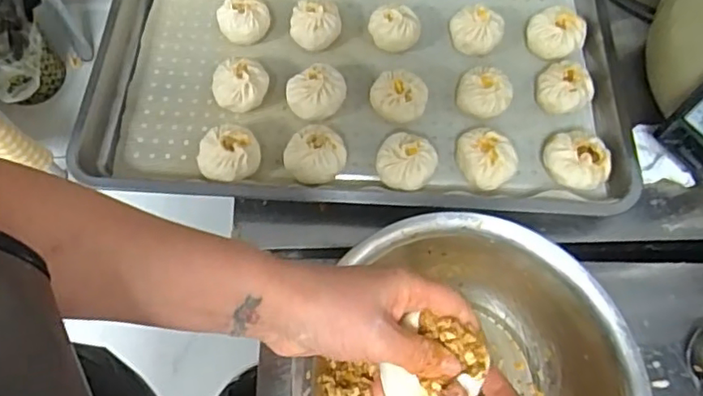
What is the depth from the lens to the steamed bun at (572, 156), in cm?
62.0
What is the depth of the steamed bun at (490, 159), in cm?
62.7
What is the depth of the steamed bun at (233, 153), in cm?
63.5
